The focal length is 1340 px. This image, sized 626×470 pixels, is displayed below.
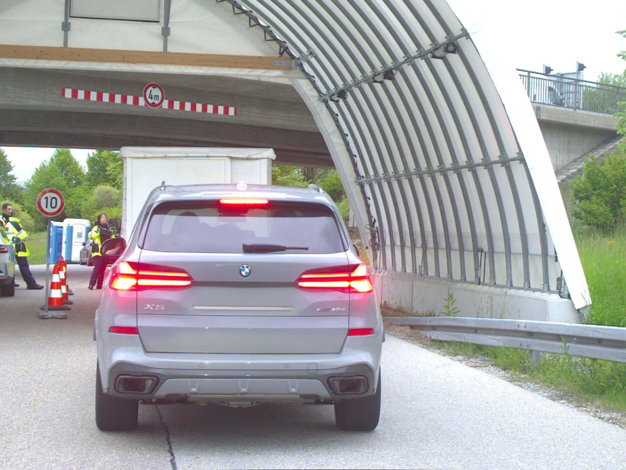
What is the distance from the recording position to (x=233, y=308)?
8554 millimetres

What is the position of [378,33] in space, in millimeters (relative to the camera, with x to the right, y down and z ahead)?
(1050, -3208, 21515)

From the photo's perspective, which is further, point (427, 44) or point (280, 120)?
point (280, 120)

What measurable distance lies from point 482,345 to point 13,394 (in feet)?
22.2

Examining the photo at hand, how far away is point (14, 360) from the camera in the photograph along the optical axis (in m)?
13.9

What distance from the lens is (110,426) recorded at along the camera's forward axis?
361 inches

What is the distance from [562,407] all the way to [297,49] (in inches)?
641

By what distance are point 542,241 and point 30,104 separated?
71.9ft

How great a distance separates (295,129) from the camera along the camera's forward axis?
160 feet

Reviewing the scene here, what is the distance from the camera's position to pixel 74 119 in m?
43.3

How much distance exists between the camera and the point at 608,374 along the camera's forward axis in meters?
12.0

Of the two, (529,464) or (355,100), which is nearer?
(529,464)

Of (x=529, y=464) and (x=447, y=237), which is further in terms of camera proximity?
(x=447, y=237)

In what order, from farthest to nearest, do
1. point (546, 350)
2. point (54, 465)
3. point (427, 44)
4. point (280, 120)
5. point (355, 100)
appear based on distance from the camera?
point (280, 120) → point (355, 100) → point (427, 44) → point (546, 350) → point (54, 465)

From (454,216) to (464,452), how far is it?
1315cm

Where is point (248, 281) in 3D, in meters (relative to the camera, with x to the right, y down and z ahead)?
(-0.42, 0.30, 8.60)

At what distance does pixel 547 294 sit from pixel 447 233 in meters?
5.09

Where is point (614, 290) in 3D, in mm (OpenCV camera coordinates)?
(4017, 730, 17825)

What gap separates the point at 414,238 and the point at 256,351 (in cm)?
1629

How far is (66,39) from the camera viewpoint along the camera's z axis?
25.7 m

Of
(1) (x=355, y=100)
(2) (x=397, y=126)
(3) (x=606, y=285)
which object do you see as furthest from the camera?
(1) (x=355, y=100)

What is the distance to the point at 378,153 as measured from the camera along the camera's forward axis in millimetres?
25740

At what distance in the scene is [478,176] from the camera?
2029 cm
